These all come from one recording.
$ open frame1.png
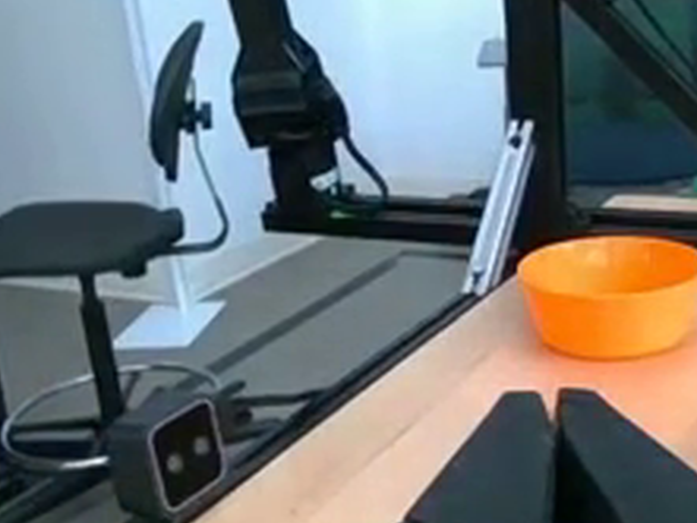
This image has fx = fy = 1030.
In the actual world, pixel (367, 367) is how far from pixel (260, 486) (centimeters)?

14.6 cm

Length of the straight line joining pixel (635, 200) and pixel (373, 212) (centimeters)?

23.5 cm

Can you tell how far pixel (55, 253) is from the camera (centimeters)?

200.8 cm

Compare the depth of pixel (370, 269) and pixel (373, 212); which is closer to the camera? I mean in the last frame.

pixel (373, 212)

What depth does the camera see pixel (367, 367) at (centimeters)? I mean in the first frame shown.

64.4 cm

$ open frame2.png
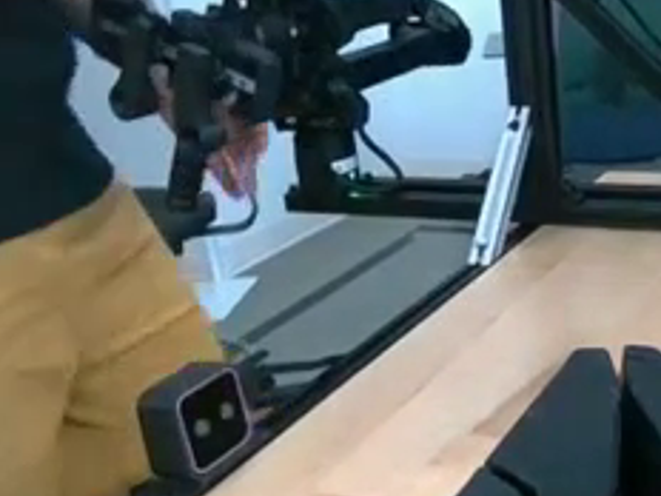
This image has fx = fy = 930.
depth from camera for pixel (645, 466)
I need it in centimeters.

8.0 cm

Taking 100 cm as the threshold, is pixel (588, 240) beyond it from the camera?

no

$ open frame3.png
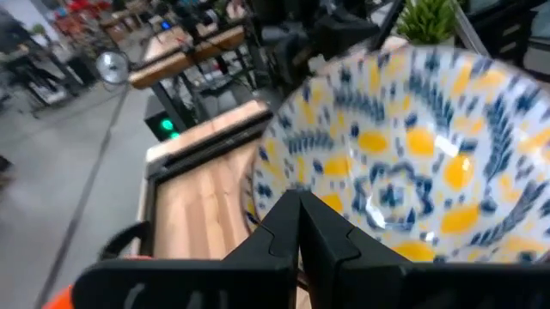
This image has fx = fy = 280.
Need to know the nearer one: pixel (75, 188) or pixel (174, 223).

pixel (174, 223)

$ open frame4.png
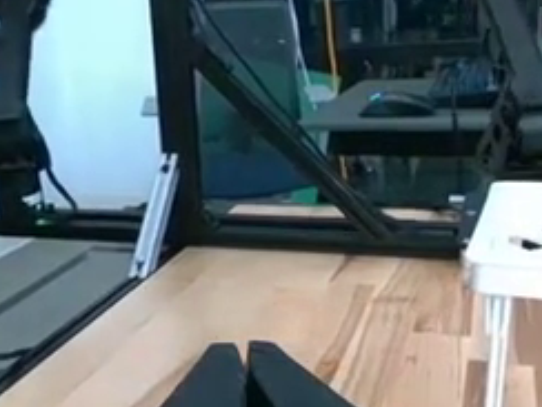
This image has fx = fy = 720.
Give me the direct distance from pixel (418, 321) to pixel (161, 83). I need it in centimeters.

38.4 cm

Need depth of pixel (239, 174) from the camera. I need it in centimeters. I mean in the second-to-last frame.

57.2 cm

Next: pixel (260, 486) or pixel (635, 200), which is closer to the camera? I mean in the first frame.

pixel (260, 486)

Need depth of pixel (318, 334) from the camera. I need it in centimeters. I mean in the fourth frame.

58.7 cm

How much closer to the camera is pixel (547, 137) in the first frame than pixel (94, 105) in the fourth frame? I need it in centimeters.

237.8 cm

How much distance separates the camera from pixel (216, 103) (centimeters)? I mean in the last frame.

85.1 cm

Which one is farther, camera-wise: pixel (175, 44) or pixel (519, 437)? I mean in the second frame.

pixel (175, 44)

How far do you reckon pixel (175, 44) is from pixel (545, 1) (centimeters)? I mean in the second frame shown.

30.4 cm

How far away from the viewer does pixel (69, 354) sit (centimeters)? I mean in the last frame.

56.3 cm

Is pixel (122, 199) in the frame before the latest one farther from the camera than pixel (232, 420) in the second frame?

yes

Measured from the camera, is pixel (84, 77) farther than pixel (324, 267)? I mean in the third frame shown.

yes

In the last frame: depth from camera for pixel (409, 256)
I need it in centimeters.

76.6 cm

